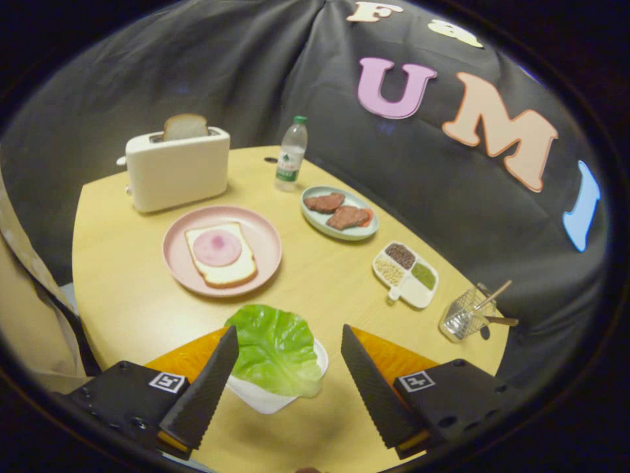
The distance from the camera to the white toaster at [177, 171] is 33 centimeters.
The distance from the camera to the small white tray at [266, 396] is 18 centimeters.
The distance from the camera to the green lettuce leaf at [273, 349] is 23 centimeters.
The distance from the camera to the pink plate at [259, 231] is 39 centimeters.
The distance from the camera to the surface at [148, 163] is 27 centimeters.
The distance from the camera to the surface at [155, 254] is 29 centimeters.
